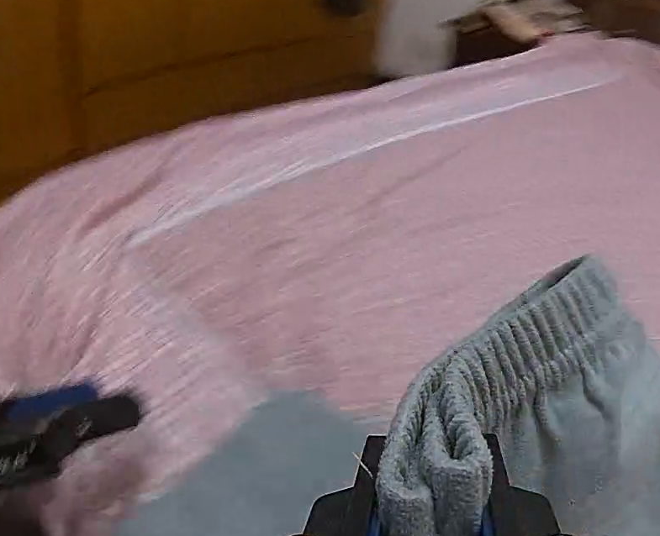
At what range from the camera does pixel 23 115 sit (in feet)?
4.531

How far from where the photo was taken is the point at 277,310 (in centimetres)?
35.9

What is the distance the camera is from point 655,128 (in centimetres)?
81.9

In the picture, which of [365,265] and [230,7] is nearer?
[365,265]

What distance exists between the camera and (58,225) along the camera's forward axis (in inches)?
17.36

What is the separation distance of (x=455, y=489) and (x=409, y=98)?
78.5 cm

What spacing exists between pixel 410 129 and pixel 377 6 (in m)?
1.931

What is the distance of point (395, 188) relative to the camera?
0.520 m

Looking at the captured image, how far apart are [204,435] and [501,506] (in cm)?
22.0

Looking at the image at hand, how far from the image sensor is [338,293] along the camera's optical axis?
14.76 inches

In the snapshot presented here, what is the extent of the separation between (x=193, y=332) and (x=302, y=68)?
2008 mm

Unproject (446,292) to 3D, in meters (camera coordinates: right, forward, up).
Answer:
(0.085, 0.375, -0.018)

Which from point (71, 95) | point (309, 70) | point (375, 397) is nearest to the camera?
point (375, 397)

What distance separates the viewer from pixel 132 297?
37.5cm

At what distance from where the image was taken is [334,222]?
0.460m

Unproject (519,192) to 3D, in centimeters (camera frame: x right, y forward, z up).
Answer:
(19.9, 52.5, 8.3)

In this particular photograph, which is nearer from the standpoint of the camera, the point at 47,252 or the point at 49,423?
the point at 49,423

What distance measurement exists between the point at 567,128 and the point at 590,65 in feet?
2.477

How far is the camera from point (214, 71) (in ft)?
6.022

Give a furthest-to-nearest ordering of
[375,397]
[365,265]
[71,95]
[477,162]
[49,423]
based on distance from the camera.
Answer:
1. [71,95]
2. [477,162]
3. [365,265]
4. [375,397]
5. [49,423]

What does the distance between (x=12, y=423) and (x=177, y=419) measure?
11.2cm

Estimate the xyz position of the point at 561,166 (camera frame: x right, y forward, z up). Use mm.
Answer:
(286, 601, 134)

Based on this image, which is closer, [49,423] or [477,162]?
[49,423]
